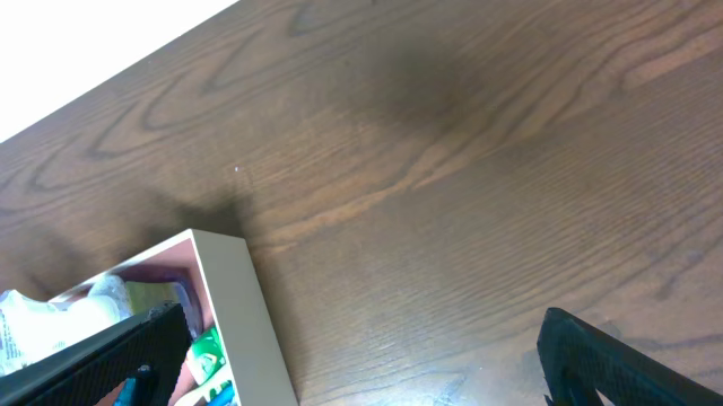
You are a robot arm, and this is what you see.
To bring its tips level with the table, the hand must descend 10.9 inches.
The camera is 14.7 inches above the table.
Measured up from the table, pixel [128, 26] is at 1.8 inches.
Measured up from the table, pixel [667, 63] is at 0.0 inches.
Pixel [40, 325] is 6.2 inches above the table.
